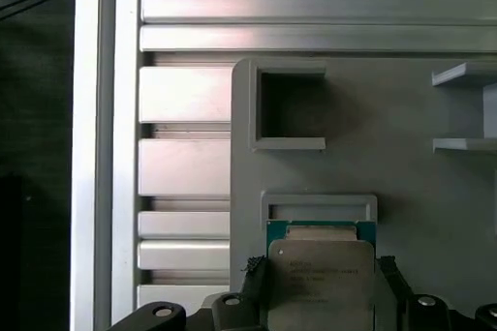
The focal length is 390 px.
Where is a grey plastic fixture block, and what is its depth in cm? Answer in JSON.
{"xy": [491, 97], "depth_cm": 19.6}
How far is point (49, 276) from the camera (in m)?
1.03
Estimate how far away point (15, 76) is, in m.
1.06
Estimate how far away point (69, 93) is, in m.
1.06
